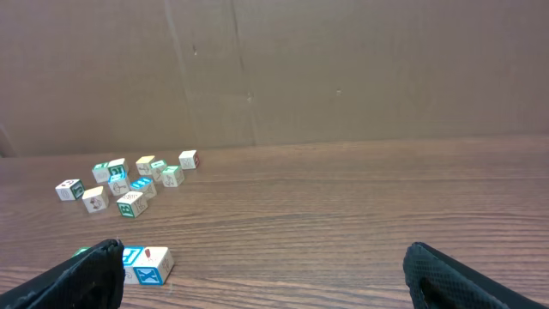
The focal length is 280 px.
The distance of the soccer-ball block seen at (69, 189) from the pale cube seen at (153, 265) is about 33 cm.
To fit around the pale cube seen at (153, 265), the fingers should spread 4 cm.
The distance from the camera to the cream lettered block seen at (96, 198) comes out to 48 cm.
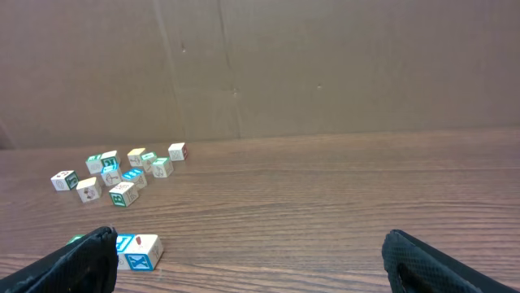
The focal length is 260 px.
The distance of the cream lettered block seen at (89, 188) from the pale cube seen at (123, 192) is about 9 cm.
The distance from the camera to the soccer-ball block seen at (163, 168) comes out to 52 cm.
